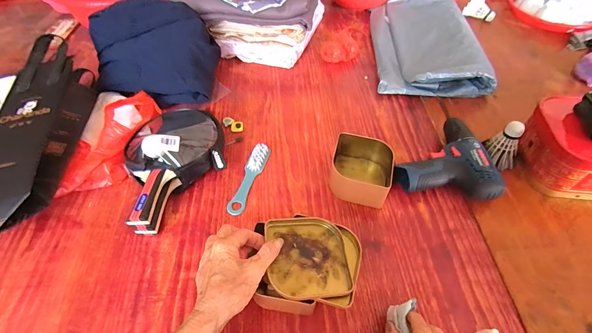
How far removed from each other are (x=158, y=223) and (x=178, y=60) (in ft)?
1.171

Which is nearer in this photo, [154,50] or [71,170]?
[71,170]

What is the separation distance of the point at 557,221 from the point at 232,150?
556 mm

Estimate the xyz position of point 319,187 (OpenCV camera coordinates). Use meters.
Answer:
(0.041, 0.036, 0.531)

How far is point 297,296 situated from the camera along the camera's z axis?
351 mm

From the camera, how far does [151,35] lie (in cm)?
65.4

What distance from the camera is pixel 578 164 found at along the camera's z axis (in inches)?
17.46

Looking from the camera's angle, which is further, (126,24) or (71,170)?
(126,24)

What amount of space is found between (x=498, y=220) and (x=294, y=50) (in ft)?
1.786

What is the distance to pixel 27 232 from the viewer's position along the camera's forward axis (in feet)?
1.594

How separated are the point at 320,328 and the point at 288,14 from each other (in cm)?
62.0

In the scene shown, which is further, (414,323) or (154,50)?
(154,50)

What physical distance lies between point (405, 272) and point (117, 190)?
49.4 cm

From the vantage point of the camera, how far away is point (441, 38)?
0.734 m

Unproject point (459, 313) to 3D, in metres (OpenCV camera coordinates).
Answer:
(0.217, 0.194, 0.401)

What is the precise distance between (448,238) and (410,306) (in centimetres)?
14.7

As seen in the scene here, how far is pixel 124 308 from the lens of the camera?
0.417m

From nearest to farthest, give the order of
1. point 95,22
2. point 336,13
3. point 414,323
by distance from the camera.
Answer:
1. point 414,323
2. point 95,22
3. point 336,13

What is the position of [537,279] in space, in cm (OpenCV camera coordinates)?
(33.7, 15.8, 42.3)

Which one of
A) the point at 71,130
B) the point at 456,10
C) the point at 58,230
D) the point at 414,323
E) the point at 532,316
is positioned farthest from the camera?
the point at 456,10

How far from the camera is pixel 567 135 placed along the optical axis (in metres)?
0.481

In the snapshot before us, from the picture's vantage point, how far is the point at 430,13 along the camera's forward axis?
828mm

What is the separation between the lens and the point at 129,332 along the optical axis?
39.9 cm
